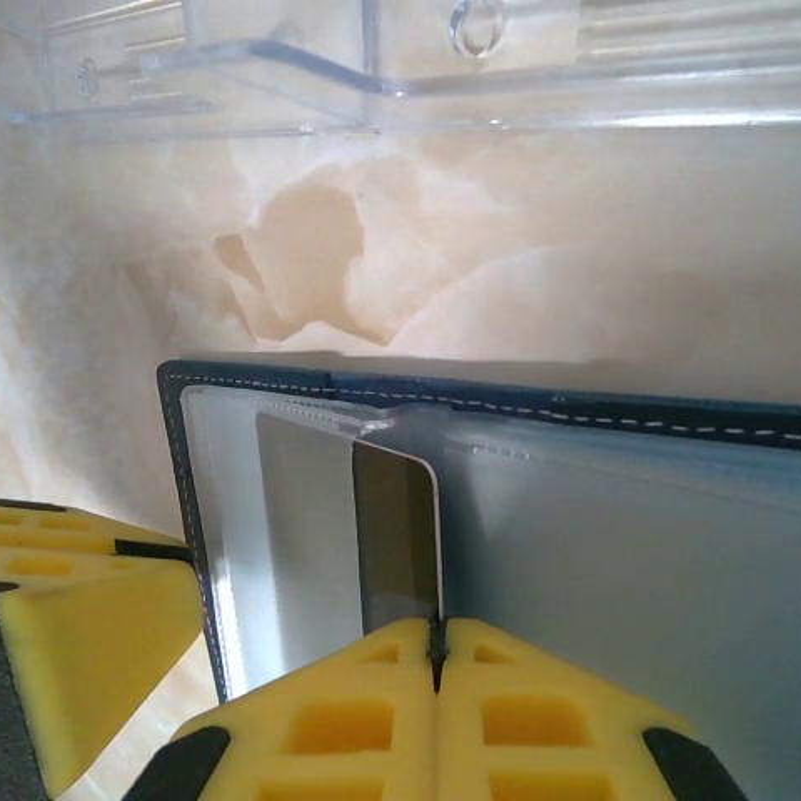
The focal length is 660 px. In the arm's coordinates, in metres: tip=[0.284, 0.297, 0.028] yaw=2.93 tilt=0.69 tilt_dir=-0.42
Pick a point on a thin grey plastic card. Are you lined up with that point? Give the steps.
Thin grey plastic card: at (397, 534)
Going straight down, the gripper lands at: (501, 604)
Offset right in the picture ≈ -0.018 m
Offset up in the picture ≈ 0.007 m
Picture right, in the arm's axes = (cos(yaw), sin(yaw)) = (cos(2.93), sin(2.93)) = (-0.978, 0.210)
Picture up, in the arm's axes = (-sin(yaw), cos(yaw)) = (-0.210, -0.978)
Move = offset right × picture right + offset up × picture up = -0.018 × (-0.978, 0.210) + 0.007 × (-0.210, -0.978) = (0.016, -0.011) m
Target = tip + move = (0.284, 0.297) + (0.016, -0.011) = (0.300, 0.286) m
Length of the move = √(0.016² + (-0.011)²) = 0.019 m
Lined up (within 0.02 m)? 0.019 < 0.02, so yes
